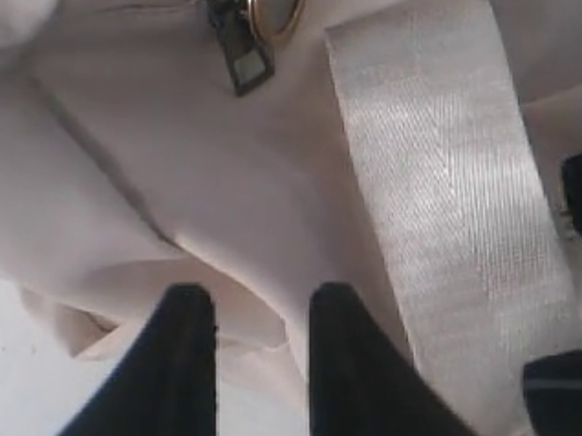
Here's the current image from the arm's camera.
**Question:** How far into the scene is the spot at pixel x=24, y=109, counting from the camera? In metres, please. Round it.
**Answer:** Approximately 0.17 metres.

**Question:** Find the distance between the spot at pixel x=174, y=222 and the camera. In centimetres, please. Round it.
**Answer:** Approximately 18 centimetres.

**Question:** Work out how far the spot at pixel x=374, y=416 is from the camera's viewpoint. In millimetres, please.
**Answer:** Approximately 87 millimetres.

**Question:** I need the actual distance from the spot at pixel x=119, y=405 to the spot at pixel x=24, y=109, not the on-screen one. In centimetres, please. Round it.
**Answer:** Approximately 9 centimetres.

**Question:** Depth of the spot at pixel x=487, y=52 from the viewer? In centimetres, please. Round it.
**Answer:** Approximately 19 centimetres.

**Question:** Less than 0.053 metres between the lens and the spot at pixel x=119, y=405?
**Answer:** No.

